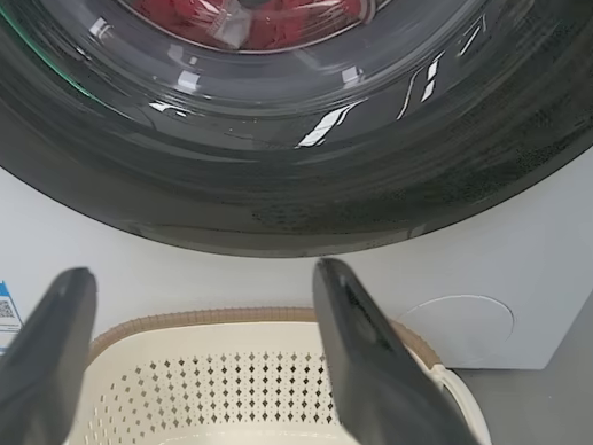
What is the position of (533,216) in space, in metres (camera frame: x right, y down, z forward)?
(0.174, -0.005, 0.444)

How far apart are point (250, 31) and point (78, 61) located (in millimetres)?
150

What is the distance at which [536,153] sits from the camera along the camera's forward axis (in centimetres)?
34.4

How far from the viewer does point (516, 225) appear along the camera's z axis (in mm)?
449

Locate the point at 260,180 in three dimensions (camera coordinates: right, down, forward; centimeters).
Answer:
(-2.4, -2.7, 36.3)

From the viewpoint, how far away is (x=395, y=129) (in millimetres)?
350

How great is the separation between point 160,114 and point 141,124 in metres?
0.015

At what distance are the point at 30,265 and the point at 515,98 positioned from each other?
1.270 ft

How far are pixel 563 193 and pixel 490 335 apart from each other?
170 mm

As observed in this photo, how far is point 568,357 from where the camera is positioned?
0.615m

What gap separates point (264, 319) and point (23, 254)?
8.20 inches

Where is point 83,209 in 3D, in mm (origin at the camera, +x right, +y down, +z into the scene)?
(-150, -8, 382)

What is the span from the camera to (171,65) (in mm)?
371

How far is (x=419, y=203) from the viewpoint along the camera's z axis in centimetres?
36.6

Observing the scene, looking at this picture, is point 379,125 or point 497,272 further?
point 497,272

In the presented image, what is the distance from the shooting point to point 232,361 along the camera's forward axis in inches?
19.35

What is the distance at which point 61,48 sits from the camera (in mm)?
330

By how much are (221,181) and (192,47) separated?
0.388 ft

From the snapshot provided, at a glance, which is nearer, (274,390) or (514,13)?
(514,13)

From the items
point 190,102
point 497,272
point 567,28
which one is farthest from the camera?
point 497,272

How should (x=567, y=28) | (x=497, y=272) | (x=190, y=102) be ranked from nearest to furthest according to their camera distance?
(x=567, y=28)
(x=190, y=102)
(x=497, y=272)

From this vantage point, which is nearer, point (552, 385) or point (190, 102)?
point (190, 102)

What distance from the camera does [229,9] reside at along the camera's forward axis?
420mm
